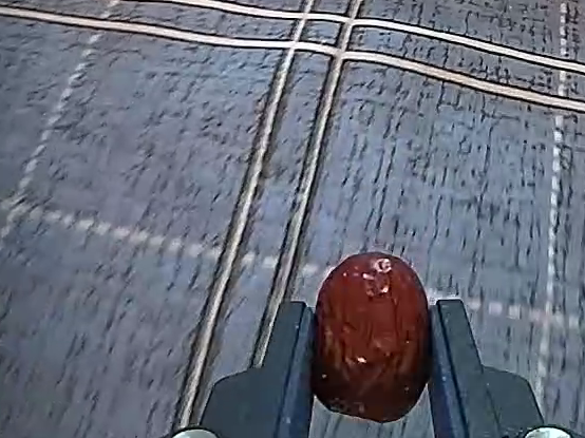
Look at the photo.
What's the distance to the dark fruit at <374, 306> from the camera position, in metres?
0.114
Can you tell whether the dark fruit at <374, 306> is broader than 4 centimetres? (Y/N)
N
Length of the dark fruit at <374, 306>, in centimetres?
3.1
